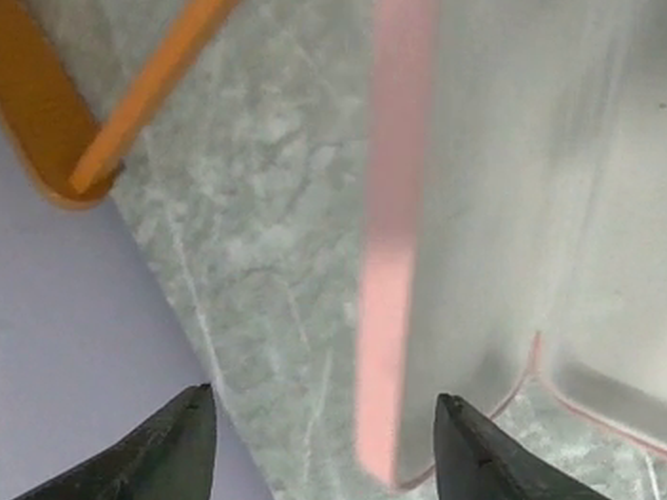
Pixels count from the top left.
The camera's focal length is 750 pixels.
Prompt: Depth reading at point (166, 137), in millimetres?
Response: 347 millimetres

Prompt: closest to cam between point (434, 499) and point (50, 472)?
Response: point (434, 499)

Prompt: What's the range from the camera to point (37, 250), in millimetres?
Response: 401 millimetres

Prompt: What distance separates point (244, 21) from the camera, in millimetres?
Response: 286 millimetres

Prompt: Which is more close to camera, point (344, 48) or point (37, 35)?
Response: point (344, 48)

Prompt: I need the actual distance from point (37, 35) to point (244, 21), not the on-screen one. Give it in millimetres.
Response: 149 millimetres

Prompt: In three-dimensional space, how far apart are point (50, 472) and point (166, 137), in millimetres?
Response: 180 millimetres

